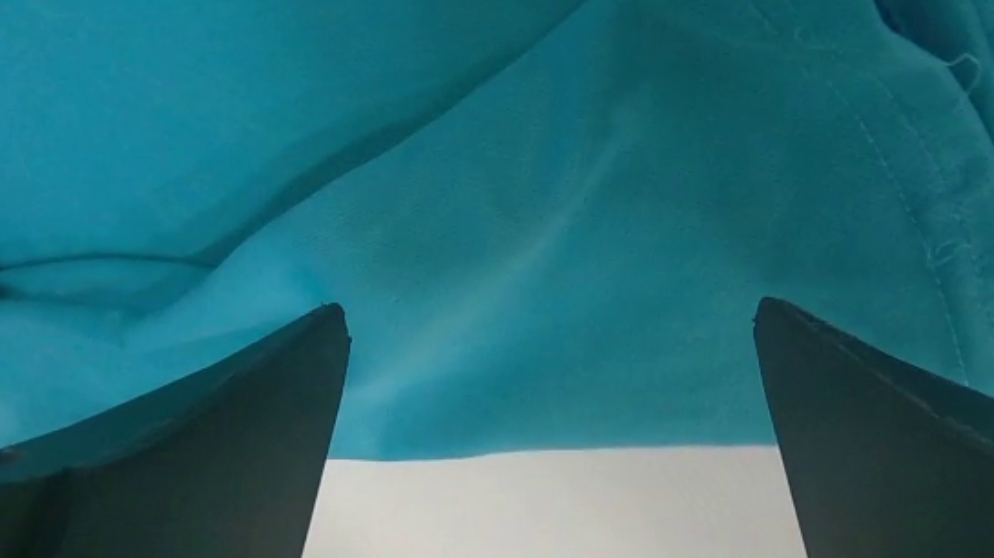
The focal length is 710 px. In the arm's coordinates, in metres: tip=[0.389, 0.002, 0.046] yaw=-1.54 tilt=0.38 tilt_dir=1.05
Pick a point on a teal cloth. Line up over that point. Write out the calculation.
Teal cloth: pixel (537, 79)
Going straight down, the gripper lands at: (595, 227)
Offset right in the image: about -0.016 m
Offset up in the image: about 0.035 m
Image right, in the arm's axes = (cos(yaw), sin(yaw)) = (cos(-1.54), sin(-1.54)) = (0.031, -1.000)
Image up, in the arm's axes = (-sin(yaw), cos(yaw)) = (1.000, 0.031)
Move = offset right * image right + offset up * image up = -0.016 * (0.031, -1.000) + 0.035 * (1.000, 0.031) = (0.035, 0.017) m
Target = tip + move = (0.389, 0.002) + (0.035, 0.017) = (0.424, 0.019) m
Length of the move = sqrt(0.035^2 + 0.017^2) = 0.039 m
Lined up before moving (within 0.02 m)? 0.039 >= 0.02, so no
